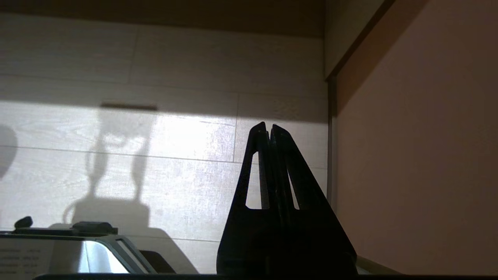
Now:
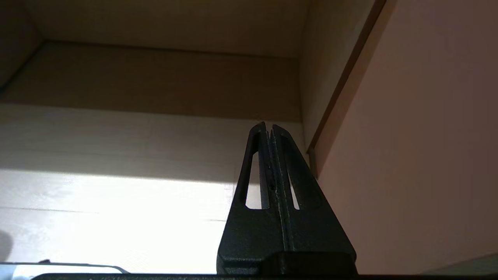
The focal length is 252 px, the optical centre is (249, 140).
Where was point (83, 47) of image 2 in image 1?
out of view
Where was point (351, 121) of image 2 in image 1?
[405, 52]
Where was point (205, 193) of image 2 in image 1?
[204, 128]
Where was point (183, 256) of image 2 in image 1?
[183, 198]
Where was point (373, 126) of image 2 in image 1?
[447, 70]
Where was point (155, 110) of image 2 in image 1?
[136, 20]
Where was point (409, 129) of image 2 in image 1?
out of view
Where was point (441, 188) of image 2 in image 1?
out of view
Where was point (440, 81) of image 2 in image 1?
out of view
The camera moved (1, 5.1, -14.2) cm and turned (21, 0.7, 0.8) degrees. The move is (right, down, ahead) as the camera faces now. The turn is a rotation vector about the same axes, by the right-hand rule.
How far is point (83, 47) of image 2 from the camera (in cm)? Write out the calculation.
Same point in image 1: out of view, so can't triangulate
Depth ≈ 111.4 cm
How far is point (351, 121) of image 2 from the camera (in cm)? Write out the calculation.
Same point in image 1: (405, 52)
Lens distortion: small
Corrected for the turn = (405, 52) rotated by (-21, -0.7, -0.8) degrees = (392, 146)
Parallax in x = 392 - 351 = 41 px
Pixels from centre = 392 - 249 = 143 px
Depth = (focal length × move right - pixels from centre × move ahead) / parallax = (252 × 1 - 143 × (-14.2)) / 41 = (252 - (-2030.6)) / 41 = 2282.6 / 41 = 55.7 cm
